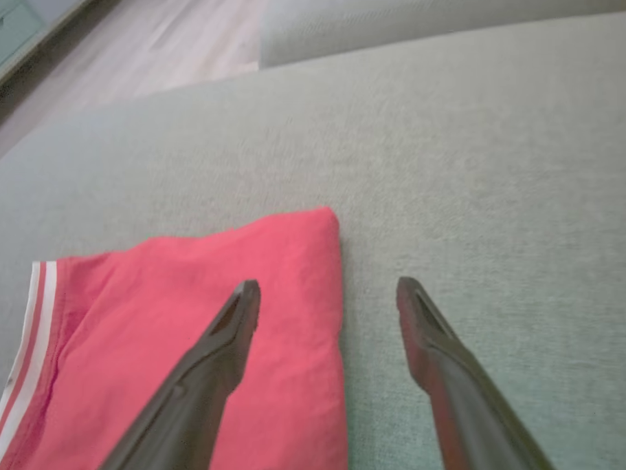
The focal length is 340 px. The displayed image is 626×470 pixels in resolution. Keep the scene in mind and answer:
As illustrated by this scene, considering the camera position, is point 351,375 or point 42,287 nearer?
point 351,375

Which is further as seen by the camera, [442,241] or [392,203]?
[392,203]

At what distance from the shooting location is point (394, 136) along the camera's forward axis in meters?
0.253

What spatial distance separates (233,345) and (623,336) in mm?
174

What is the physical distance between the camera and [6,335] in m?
0.271

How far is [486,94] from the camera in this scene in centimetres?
25.4

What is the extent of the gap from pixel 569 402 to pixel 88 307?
272mm

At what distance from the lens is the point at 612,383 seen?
0.135 meters

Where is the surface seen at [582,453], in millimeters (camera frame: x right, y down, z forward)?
(112, 91, 127)

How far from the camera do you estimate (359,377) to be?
168mm

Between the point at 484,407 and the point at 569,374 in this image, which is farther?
the point at 569,374

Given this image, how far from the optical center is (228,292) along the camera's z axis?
7.11 inches

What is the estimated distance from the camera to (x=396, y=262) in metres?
0.194

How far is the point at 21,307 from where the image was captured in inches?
11.07

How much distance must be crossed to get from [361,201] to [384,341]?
9.4 cm

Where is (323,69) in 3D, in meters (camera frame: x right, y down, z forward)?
(0.011, -0.166, 0.352)

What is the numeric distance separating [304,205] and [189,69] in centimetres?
145.6

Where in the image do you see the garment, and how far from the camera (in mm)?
(166,313), 190 mm
